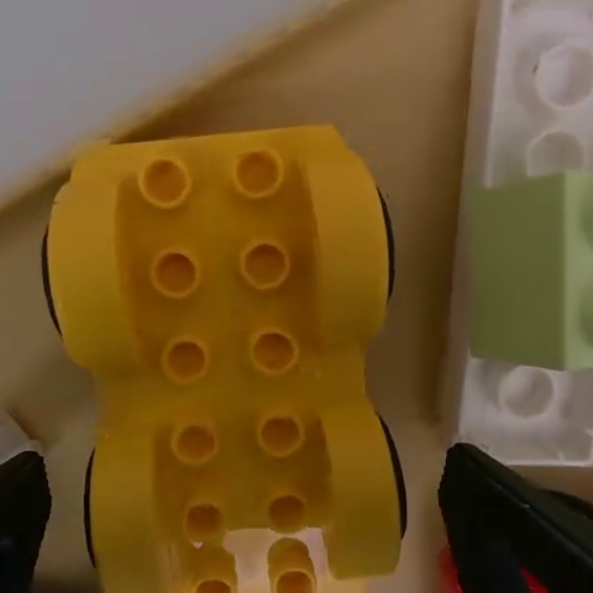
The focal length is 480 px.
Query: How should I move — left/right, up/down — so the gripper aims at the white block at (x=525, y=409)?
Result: right by 6.6 cm, then up by 0.1 cm
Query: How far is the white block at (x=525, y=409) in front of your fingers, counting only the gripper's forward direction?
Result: about 1.9 cm
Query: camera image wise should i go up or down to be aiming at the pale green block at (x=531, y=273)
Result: up
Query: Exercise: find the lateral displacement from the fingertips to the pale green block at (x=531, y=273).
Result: right by 5.3 cm
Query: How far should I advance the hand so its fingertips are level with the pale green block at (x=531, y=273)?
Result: about 1.0 cm
